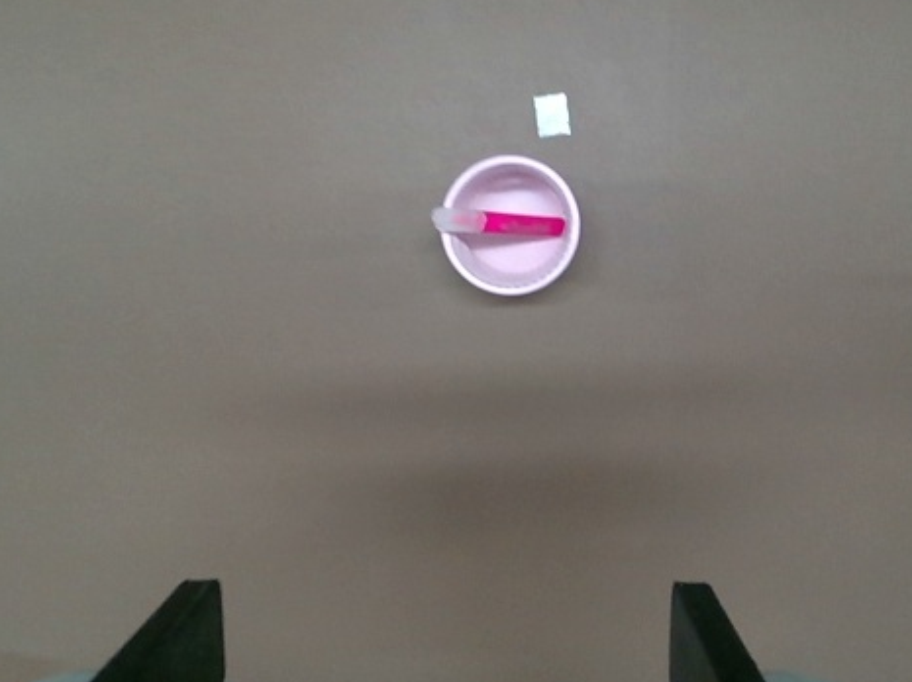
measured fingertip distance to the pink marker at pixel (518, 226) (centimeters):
38.7
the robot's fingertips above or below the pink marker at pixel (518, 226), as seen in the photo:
below
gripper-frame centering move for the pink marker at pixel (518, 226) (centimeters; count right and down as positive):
(2.4, -9.0)
